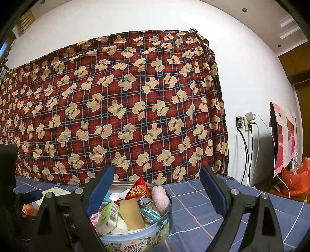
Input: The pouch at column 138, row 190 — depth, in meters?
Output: The depth is 0.301 meters.
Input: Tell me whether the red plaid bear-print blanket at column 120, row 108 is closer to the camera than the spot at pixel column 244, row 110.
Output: yes
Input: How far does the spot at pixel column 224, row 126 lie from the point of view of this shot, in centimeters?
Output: 53.2 centimeters, roughly.
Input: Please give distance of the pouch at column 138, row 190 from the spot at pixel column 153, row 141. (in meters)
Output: I'd say 0.231 meters.
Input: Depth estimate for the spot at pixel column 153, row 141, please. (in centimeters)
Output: Its depth is about 49.2 centimeters.
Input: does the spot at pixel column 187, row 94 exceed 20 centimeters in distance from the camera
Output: yes
